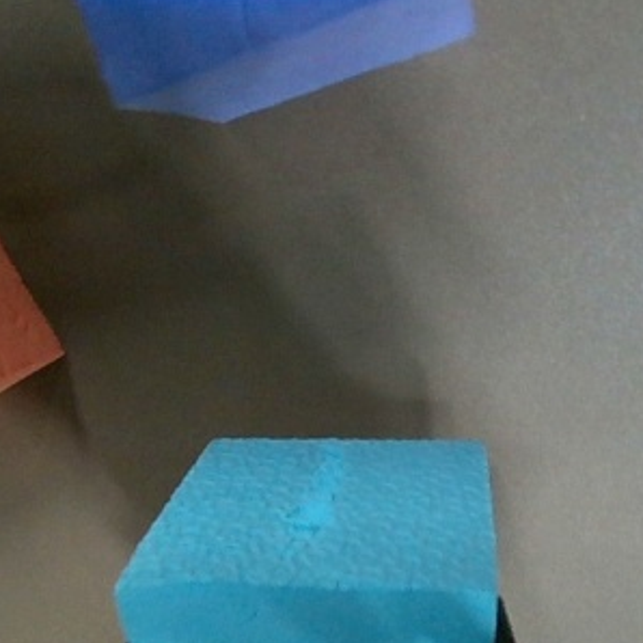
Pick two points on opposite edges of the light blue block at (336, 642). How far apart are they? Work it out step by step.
Actual size ≈ 5.5 cm
Edges: (128, 642), (493, 642)
Size in the image = 493 - 128 = 365 px
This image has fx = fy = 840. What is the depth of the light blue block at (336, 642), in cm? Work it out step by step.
Distance from the camera = focal length × actual size / size in the image = 840 × 5.5 / 365 = 12.7 cm
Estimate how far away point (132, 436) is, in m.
0.211
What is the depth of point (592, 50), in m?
0.181
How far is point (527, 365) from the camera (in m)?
0.196
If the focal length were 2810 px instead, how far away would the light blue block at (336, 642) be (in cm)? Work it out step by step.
Distance from the camera = focal length × actual size / size in the image = 2810 × 5.5 / 365 = 42.3 cm
